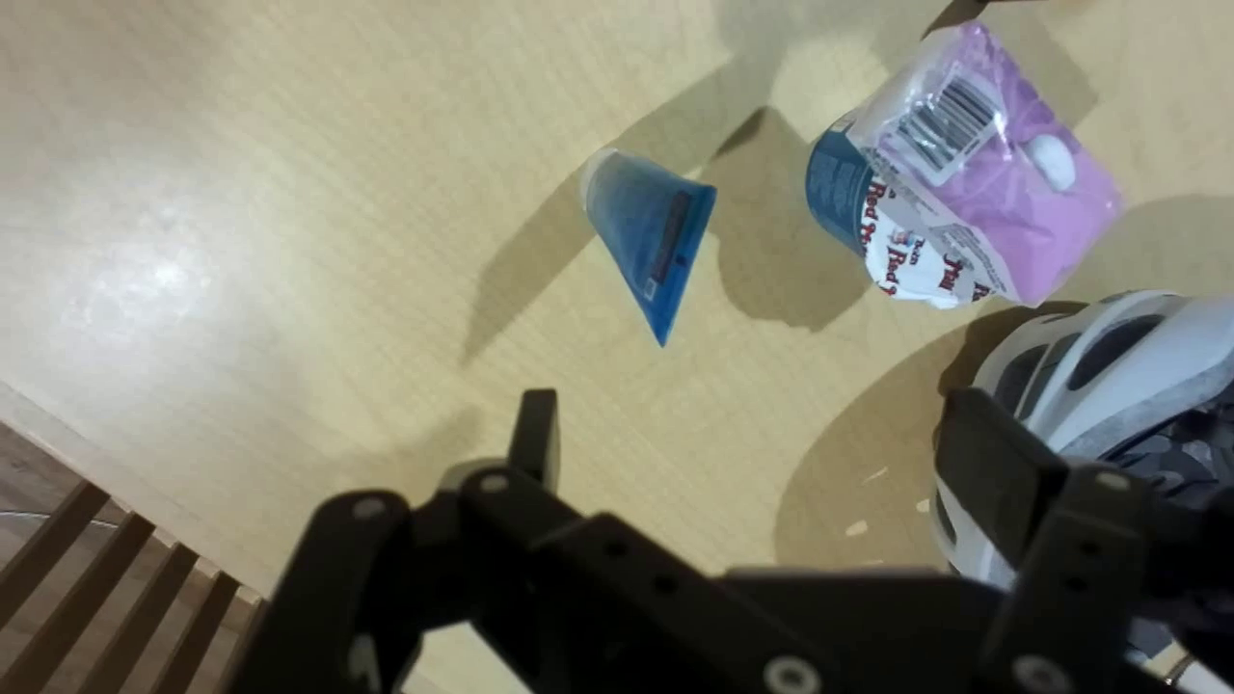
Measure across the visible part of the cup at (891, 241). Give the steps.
Physical size ≈ 10.7 cm
Endpoints: (815, 143), (944, 308)
Size in pixels = √((944 - 815)² + (308 - 143)²) = 209 px
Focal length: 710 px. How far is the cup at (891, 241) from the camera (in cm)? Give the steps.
Distance from the camera = focal length · physical size / size in pixels = 710 · 10.7 / 209 = 36.3 cm
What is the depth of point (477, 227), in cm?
35.2
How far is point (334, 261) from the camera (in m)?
0.34
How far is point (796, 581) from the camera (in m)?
0.10
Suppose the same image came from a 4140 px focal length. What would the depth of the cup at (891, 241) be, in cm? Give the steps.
Distance from the camera = focal length · physical size / size in pixels = 4140 · 10.7 / 209 = 212.0 cm
